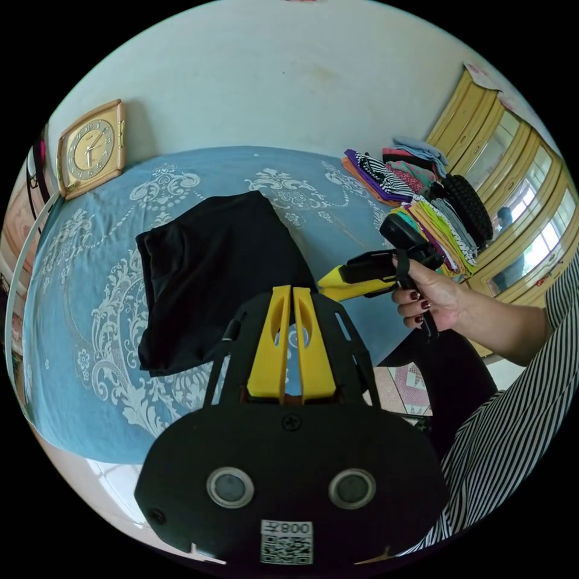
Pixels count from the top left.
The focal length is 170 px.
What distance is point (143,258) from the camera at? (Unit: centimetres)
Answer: 33.1 centimetres
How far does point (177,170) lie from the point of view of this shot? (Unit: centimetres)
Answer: 57.9 centimetres
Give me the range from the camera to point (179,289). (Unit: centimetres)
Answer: 33.3 centimetres
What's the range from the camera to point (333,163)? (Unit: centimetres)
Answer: 105.0 centimetres
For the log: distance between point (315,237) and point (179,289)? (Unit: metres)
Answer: 0.451 metres
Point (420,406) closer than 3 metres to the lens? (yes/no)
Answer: Yes
